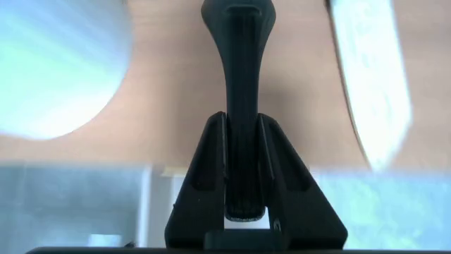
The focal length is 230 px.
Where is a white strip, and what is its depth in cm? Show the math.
Pixel: (370, 84)
Edge pixels: (343, 87), (405, 74)
Size in pixels = √((405 - 343)² + (87 - 74)²) = 63 px
Actual size ≈ 5.9 cm
Distance = focal length × actual size / size in pixels = 230 × 5.9 / 63 = 21.5 cm
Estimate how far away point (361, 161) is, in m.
0.195
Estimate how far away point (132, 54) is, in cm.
24.1
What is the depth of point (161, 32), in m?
0.247
